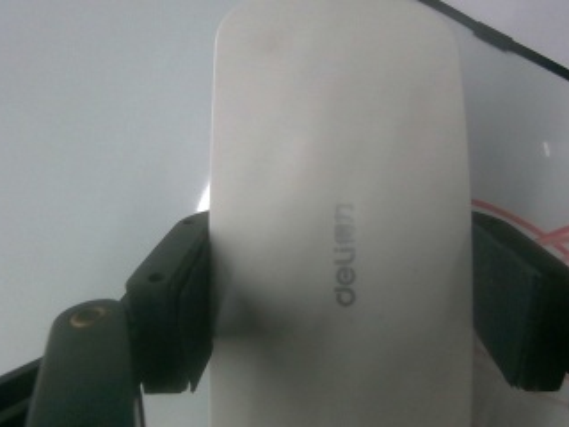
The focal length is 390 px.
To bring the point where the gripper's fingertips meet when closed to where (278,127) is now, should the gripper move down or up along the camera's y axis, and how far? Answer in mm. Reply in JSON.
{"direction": "up", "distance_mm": 27}

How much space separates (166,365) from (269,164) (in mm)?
46

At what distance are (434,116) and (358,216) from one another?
3.0cm

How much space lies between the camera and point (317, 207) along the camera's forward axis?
8.7 cm

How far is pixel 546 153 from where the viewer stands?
0.729 feet

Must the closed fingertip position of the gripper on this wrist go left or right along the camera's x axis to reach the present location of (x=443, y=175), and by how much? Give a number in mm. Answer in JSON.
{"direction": "right", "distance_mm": 22}

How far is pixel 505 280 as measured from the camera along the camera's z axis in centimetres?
7.4

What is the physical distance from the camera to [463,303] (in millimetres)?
84

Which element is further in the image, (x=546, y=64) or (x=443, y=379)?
(x=546, y=64)

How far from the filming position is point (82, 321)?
66 mm

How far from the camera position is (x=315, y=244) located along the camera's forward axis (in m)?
0.086

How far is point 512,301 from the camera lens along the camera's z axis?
7.1 centimetres

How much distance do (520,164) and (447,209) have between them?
0.183 m

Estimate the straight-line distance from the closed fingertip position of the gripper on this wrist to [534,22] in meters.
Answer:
0.258

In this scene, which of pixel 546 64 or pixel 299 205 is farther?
pixel 546 64

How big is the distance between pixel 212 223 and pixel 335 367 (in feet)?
0.137

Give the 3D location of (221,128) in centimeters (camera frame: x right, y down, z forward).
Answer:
(-1.5, -2.0, 9.0)

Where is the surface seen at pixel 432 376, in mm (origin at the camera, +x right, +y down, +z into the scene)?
(33, 36, 83)

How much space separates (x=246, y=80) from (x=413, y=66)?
0.131 ft

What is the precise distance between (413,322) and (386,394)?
0.054 ft

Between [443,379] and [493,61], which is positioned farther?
[493,61]

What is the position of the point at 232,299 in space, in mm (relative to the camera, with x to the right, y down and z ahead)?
(-12, 19, 86)

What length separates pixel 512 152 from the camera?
0.237m

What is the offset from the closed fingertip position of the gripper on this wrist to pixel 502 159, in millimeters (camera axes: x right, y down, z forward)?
(125, -42, 127)

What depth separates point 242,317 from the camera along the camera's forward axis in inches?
3.38
